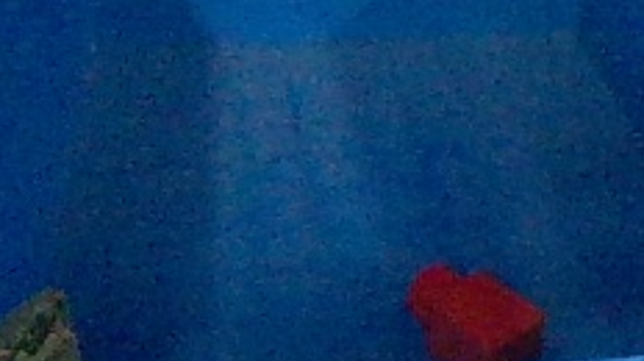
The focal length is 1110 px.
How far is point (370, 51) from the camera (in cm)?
69.6
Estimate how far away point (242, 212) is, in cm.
55.7
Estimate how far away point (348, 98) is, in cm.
65.0
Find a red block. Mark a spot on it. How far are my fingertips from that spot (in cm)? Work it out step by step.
Where the fingertips would meet: at (540, 333), depth ~ 10.1 cm
Red block: at (478, 317), depth ~ 46.3 cm
Forward = object depth - fingertip depth = 46.3 - 10.1 = 36.2 cm
Right of the fingertips ~ 0.6 cm
Down from the fingertips ~ 7.6 cm
Distance = sqrt(forward**2 + right**2 + down**2) = sqrt(36.2**2 + 0.6**2 + 7.6**2) = 37.0 cm
